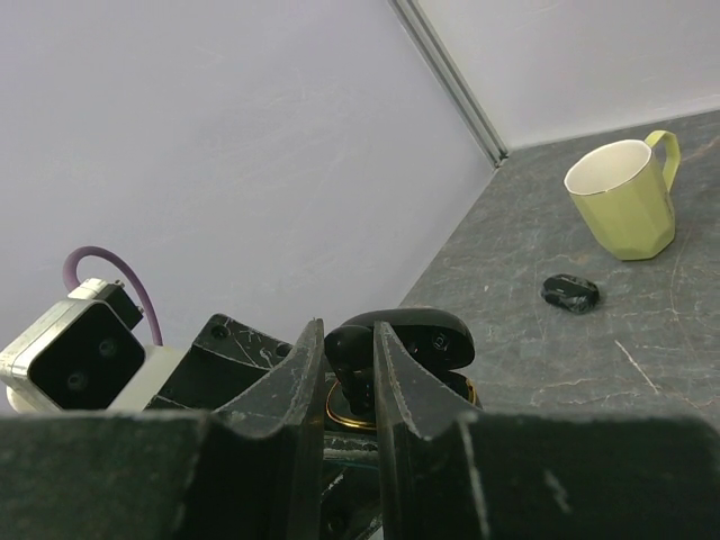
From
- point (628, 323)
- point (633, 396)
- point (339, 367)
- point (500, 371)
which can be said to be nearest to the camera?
point (339, 367)

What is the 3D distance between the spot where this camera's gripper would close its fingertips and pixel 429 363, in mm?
32

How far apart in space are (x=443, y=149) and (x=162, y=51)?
0.503 meters

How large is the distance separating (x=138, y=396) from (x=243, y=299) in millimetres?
478

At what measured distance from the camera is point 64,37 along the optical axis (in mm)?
524

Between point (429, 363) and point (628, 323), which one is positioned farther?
point (628, 323)

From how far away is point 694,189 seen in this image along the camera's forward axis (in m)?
0.495

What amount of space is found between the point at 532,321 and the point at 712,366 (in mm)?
180

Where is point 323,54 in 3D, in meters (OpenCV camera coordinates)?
(-0.055, -0.347, 0.701)

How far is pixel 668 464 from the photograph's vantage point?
3.2 cm

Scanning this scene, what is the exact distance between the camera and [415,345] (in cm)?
15.6

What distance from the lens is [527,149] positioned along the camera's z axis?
806 millimetres

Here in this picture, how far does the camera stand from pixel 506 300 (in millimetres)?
565

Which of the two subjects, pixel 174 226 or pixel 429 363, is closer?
pixel 429 363

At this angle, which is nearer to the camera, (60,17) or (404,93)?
(60,17)

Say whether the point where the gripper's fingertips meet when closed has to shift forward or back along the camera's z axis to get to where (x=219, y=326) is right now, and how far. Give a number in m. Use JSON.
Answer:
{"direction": "forward", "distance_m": 0.057}

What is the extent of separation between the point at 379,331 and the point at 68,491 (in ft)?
0.344

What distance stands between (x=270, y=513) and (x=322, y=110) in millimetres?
715

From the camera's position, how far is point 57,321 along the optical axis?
0.591ft

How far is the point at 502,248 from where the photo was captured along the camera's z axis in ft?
2.133

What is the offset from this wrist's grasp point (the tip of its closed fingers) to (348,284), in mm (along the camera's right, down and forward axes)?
(-15, 2, 607)

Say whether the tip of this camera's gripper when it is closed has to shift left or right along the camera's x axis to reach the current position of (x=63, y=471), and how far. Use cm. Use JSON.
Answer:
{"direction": "left", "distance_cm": 1.9}

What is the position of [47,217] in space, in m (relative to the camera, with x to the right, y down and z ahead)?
(-0.377, -0.065, 0.528)

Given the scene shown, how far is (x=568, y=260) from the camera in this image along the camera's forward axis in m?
0.546

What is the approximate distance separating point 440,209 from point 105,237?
0.569 metres

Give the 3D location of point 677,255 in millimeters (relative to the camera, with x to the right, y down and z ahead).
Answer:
(331, -15, 450)

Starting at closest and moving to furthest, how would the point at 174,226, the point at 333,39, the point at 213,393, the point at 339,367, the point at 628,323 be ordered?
the point at 339,367, the point at 213,393, the point at 628,323, the point at 174,226, the point at 333,39
